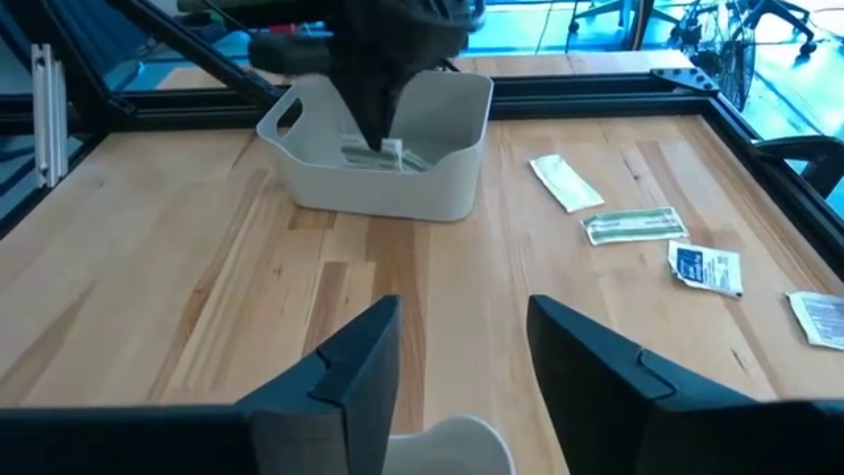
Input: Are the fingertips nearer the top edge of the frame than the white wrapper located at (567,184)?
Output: no
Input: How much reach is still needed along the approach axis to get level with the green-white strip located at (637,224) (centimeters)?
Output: 26.4 cm
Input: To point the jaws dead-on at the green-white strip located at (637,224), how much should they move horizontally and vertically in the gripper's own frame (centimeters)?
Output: right 17.3 cm; down 6.5 cm
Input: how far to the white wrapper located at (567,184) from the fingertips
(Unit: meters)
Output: 0.345 m
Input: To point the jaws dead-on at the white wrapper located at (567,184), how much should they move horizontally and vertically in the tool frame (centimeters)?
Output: right 12.5 cm; down 4.1 cm
